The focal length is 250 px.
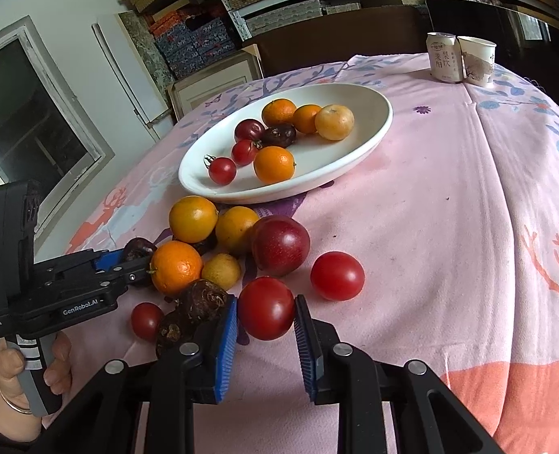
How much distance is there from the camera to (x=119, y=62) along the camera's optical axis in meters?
1.011

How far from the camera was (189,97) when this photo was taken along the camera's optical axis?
130.0 cm

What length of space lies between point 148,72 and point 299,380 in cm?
174.3

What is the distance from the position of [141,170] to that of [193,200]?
35.1 centimetres

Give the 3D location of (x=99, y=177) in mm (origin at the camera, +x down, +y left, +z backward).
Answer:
(-280, 949, -1058)

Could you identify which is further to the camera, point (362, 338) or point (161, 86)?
point (161, 86)

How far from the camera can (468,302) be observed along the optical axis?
0.107 m

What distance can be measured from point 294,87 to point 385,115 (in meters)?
0.338

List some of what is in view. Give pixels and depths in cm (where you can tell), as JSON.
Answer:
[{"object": "red tomato", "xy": [267, 308], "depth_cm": 10.7}, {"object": "can", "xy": [443, 56]}, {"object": "paper cup", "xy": [478, 60]}]

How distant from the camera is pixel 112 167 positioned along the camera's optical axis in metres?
1.129

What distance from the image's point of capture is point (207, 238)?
201mm

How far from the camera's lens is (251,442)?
94 mm

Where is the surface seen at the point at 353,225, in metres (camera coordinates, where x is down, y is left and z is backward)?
(-0.001, -0.055, -0.178)

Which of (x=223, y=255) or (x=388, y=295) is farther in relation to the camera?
(x=223, y=255)

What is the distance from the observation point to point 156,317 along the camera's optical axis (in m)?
0.159

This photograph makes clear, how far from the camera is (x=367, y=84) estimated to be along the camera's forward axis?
373 mm

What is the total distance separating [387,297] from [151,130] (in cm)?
159.9

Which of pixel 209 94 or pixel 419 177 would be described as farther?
pixel 209 94
